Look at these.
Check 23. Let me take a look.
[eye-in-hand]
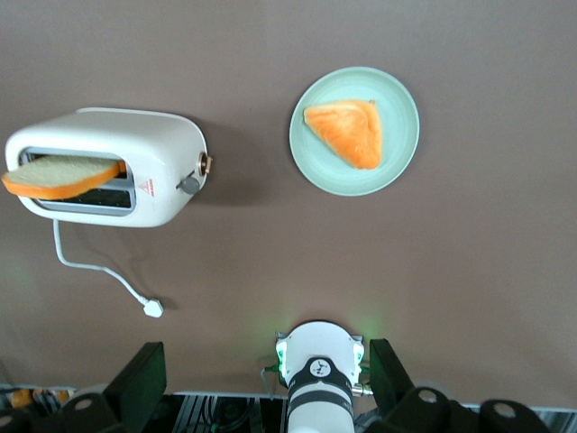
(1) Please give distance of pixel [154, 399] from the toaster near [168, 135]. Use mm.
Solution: approximately 407 mm
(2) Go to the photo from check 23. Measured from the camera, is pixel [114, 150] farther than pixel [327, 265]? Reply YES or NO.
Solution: NO
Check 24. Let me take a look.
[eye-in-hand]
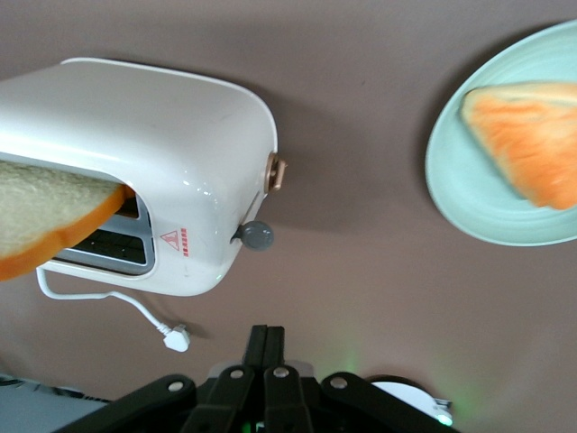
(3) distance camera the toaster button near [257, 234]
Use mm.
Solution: approximately 242 mm
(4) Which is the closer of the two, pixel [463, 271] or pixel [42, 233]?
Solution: pixel [42, 233]
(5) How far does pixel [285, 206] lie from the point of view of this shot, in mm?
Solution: approximately 395 mm
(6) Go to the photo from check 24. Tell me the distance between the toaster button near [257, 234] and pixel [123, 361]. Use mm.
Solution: approximately 565 mm
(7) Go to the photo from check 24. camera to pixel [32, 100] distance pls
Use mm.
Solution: approximately 230 mm
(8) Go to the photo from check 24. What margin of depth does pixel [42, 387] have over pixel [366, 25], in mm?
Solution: approximately 512 mm
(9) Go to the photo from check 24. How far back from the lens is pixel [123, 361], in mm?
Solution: approximately 649 mm
